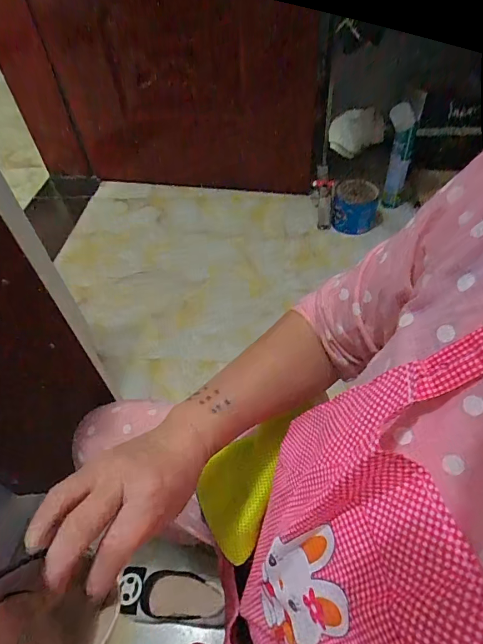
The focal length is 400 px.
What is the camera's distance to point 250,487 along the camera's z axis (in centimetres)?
40.5

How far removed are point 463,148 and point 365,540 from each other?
1.671 m

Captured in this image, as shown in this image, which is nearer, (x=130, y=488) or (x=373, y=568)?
(x=373, y=568)

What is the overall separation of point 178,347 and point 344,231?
29.26 inches

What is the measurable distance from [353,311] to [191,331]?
92.3cm

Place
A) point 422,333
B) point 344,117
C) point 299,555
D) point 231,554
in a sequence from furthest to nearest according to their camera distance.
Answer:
point 344,117 → point 231,554 → point 299,555 → point 422,333

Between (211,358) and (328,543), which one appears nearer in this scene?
(328,543)

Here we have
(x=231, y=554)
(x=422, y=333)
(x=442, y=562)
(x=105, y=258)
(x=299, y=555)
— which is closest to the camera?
(x=442, y=562)

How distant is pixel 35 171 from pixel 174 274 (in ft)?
4.498

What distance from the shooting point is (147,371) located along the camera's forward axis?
3.665 feet

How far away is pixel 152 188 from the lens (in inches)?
76.29

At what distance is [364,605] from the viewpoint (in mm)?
208

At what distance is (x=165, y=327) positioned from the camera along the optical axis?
1328mm

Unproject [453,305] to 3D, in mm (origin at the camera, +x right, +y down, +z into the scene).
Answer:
(119, -9, 224)

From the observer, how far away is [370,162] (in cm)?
141.2

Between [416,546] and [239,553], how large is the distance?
0.242 m

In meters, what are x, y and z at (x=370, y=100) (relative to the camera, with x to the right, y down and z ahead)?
(0.436, -0.748, 1.355)

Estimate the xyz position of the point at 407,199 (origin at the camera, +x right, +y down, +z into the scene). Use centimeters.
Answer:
(62.7, -46.5, 151.5)

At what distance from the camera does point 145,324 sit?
1.296m

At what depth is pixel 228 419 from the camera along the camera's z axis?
343 mm

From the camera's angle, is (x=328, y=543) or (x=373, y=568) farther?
(x=328, y=543)

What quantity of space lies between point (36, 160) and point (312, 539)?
8.158 ft

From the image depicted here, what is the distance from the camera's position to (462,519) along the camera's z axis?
0.603 feet
